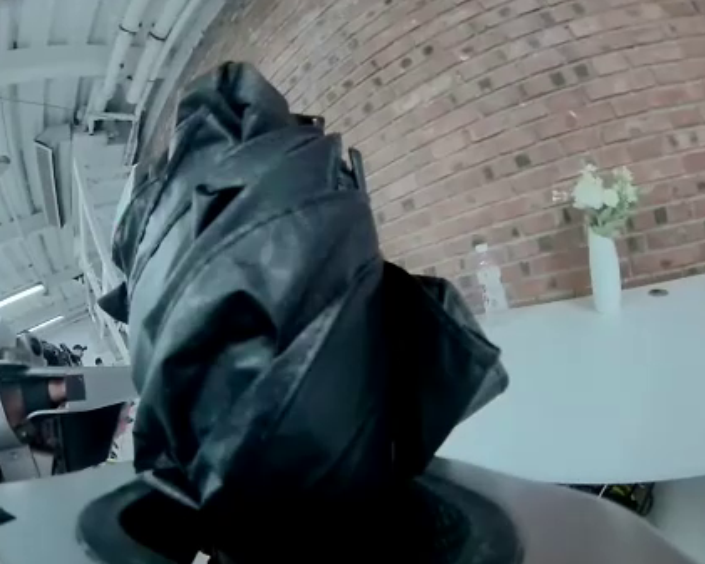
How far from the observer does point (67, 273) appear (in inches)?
90.85

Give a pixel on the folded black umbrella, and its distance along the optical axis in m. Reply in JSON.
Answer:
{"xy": [265, 335], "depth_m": 0.064}

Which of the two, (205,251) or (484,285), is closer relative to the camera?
(205,251)

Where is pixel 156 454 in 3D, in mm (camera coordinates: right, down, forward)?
(-60, 54, 53)

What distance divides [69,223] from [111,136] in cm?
131.7

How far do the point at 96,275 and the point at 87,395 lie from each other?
1.84 meters

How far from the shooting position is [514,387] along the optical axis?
42.2 cm

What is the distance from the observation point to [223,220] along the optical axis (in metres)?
0.07

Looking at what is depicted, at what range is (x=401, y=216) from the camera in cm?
84.5

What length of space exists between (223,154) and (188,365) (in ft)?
0.22

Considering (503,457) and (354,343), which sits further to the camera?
(503,457)

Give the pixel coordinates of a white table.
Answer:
[667, 385]

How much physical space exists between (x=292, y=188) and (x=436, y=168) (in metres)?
0.80

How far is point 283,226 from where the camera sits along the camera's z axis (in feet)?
0.23

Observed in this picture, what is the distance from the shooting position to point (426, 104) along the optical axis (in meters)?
0.71

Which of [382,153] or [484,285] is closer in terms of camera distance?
[484,285]

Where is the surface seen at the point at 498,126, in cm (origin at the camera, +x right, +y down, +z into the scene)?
(40.9, -42.9, 64.0)

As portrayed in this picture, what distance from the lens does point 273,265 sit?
66 millimetres

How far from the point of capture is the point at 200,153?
73 millimetres
